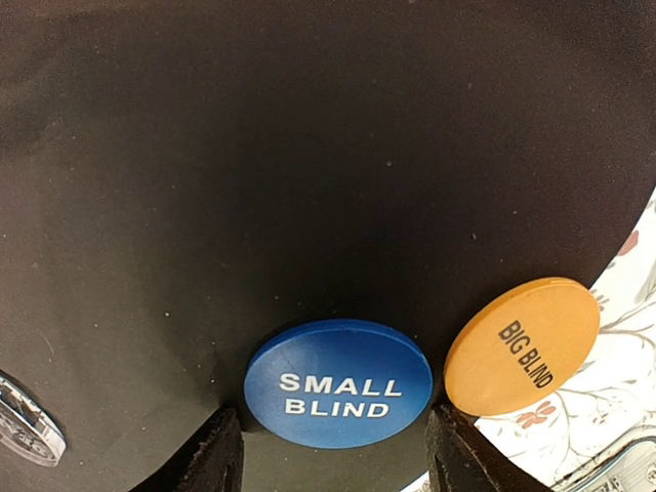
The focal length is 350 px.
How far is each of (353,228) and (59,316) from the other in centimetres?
8.2

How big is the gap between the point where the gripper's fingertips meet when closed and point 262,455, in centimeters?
3.0

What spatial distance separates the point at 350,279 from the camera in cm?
7.1

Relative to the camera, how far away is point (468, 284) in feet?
0.238

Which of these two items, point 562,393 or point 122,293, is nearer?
point 122,293

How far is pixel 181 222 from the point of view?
2.54 inches

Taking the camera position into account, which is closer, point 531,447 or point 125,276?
point 125,276

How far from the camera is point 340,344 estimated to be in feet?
0.244

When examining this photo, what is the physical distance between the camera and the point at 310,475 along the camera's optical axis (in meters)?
0.106

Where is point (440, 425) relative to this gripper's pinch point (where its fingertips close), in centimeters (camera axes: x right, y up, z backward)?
(3.0, 0.1, 0.8)

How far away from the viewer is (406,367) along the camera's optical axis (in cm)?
7.8

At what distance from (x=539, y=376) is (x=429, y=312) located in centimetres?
4.5

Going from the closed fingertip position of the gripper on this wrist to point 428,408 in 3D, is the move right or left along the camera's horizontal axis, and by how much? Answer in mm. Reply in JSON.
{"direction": "right", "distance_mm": 27}

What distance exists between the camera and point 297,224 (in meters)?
0.066

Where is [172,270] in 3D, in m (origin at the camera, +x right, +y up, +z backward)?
(-0.033, -0.005, -0.069)

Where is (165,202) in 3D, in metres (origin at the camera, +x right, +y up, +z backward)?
(-0.032, 0.008, -0.063)

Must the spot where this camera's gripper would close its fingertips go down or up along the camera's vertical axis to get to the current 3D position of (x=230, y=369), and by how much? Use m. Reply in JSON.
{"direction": "up", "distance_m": 0.021}

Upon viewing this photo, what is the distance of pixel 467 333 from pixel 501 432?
2.34 inches

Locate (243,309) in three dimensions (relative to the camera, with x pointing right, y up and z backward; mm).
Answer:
(-19, -14, -74)

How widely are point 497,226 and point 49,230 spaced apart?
0.101m

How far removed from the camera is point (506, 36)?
0.050m

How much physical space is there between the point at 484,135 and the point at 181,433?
0.386ft

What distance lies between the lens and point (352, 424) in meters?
0.086

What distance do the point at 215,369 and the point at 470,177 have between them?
7.4cm

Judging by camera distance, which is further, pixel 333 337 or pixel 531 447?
pixel 531 447
